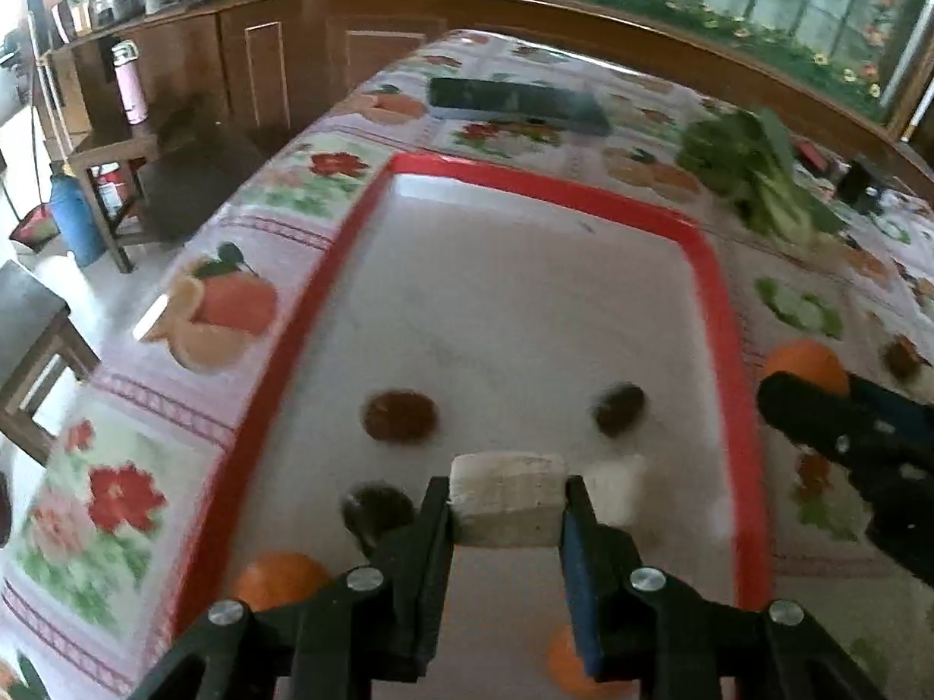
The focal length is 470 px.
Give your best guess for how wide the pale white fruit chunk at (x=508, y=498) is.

approximately 2.7 cm

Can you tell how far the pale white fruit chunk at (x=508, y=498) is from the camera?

approximately 10.5 cm

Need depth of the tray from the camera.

approximately 24.0 cm

